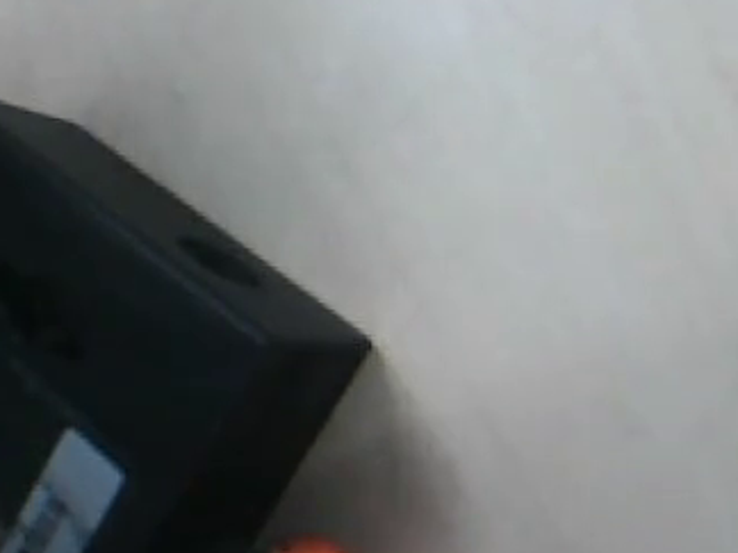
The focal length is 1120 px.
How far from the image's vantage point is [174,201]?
0.425ft

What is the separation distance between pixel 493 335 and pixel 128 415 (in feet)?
0.12

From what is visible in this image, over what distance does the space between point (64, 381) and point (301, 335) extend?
0.02m

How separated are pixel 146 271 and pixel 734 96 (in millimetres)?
57

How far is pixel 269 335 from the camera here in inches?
4.07

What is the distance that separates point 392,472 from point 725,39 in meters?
0.05

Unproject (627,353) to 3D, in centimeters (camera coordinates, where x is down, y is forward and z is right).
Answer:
(0.7, 11.0, 2.5)

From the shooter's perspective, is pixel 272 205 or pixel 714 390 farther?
pixel 272 205

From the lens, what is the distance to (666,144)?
0.11m

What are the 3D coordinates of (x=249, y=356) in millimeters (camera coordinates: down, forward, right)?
(7, 103, -11)

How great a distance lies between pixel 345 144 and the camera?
0.12 meters

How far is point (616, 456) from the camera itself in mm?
110

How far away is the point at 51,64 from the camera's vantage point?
0.14 m

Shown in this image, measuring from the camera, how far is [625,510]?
0.11 m

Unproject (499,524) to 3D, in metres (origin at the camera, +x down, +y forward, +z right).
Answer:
(0.025, 0.114, 0.013)

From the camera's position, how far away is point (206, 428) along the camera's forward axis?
104 mm

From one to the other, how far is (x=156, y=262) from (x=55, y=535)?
0.096 ft

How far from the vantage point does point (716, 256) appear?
107mm
